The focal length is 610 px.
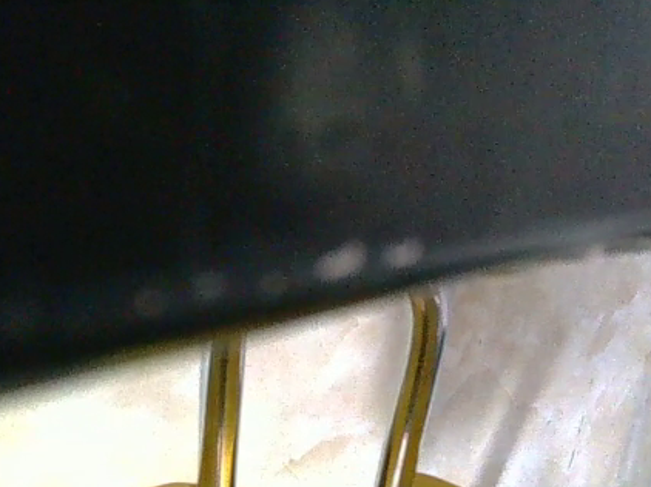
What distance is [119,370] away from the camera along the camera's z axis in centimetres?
10.7

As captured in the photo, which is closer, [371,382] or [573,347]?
[371,382]

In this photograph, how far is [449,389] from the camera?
0.605 feet

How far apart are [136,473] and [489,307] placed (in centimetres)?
12.4

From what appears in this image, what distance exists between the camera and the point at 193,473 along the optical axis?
0.12 m

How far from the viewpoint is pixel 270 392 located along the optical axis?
0.13 m

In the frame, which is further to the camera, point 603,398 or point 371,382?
point 603,398

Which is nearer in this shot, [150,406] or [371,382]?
[150,406]

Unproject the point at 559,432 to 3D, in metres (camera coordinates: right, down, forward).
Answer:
(0.094, 0.076, 0.245)

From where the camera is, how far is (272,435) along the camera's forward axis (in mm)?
136

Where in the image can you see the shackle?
(406, 403)

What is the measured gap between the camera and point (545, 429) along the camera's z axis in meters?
0.23

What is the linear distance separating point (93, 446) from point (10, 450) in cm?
1.5

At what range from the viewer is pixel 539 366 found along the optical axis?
0.738 ft

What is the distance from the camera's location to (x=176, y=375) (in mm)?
116

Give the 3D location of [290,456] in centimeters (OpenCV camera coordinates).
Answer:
(-0.8, 5.0, 14.0)

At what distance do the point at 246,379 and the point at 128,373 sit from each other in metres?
0.03

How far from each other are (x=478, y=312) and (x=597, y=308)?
0.09 metres
